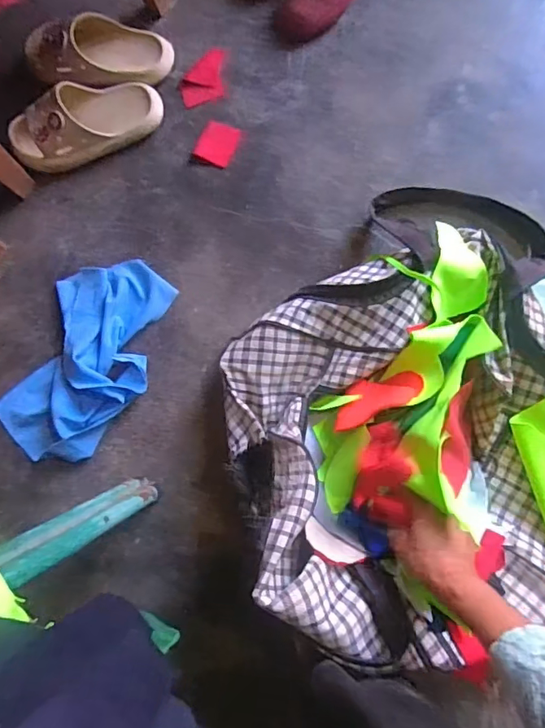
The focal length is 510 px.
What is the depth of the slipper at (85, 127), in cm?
71.3
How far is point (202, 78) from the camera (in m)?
0.737
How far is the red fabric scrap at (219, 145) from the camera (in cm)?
72.0
